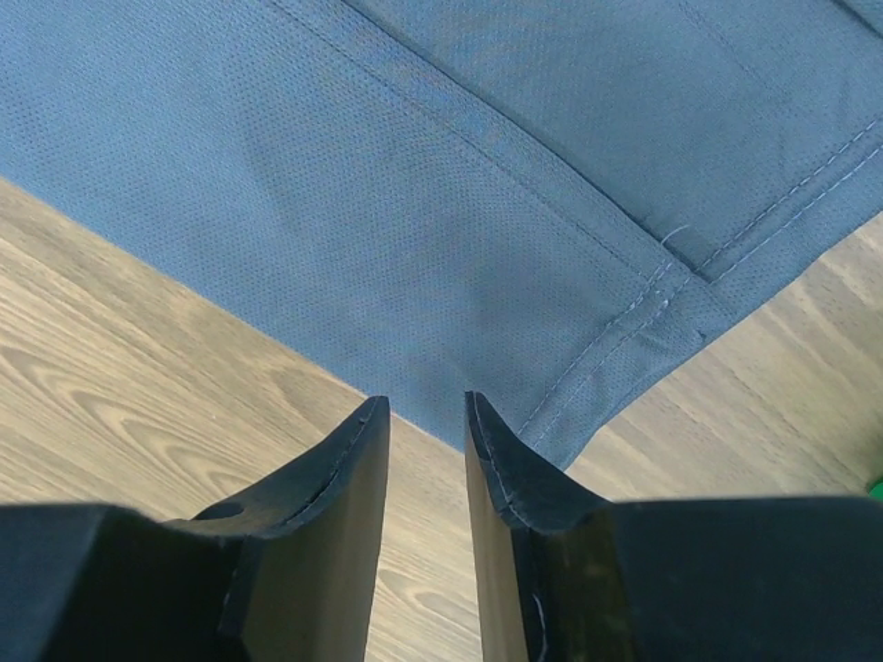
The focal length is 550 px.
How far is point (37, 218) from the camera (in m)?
0.171
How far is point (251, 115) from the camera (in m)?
0.143
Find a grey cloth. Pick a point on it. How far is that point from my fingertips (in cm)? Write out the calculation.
Where the fingertips would meet: pixel (425, 405), depth ≈ 14.9 cm
Grey cloth: pixel (519, 200), depth ≈ 14.7 cm
Forward = object depth - fingertip depth = 14.7 - 14.9 = -0.2 cm
Right of the fingertips ≈ 2.5 cm
Down from the fingertips ≈ -5.6 cm
Distance = √(forward² + right² + down²) = √((-0.2)² + 2.5² + (-5.6)²) = 6.1 cm
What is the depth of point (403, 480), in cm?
21.6
